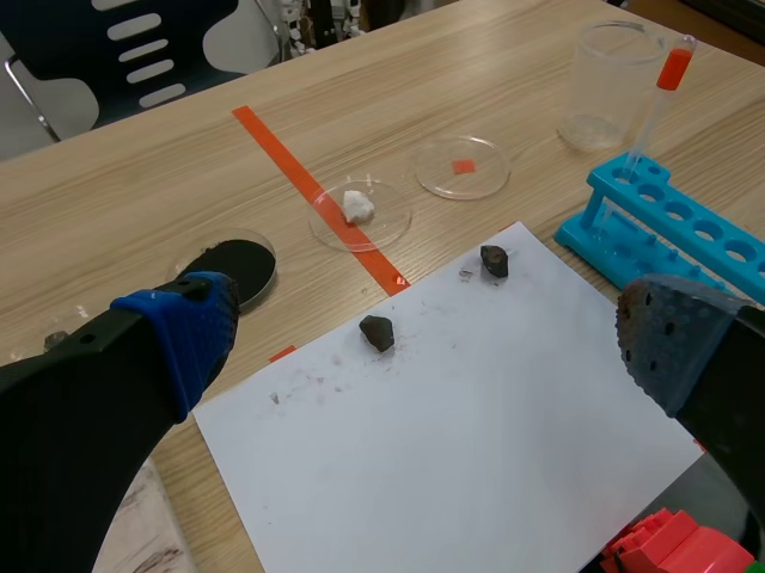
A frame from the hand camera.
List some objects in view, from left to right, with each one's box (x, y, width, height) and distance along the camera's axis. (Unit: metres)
black chair: [0, 0, 243, 141], 0.994 m
dark rock: [44, 331, 24, 21], 0.327 m
clear petri dish: [166, 229, 110, 85], 0.393 m
black powder: [179, 239, 97, 67], 0.386 m
white paper sheet: [196, 224, 504, 349], 0.303 m
clear petri dish: [308, 179, 103, 73], 0.419 m
white chunk: [343, 190, 31, 34], 0.410 m
dark rock: [359, 315, 35, 37], 0.330 m
clear petri dish: [412, 136, 98, 65], 0.457 m
red plastic part: [452, 159, 24, 16], 0.457 m
dark rock: [481, 245, 27, 33], 0.361 m
blue test tube rack: [556, 155, 209, 149], 0.368 m
clear plastic beaker: [558, 20, 109, 130], 0.402 m
red plastic part: [601, 510, 153, 63], 0.223 m
clear test tube: [601, 35, 96, 195], 0.266 m
red plastic part: [656, 48, 37, 43], 0.266 m

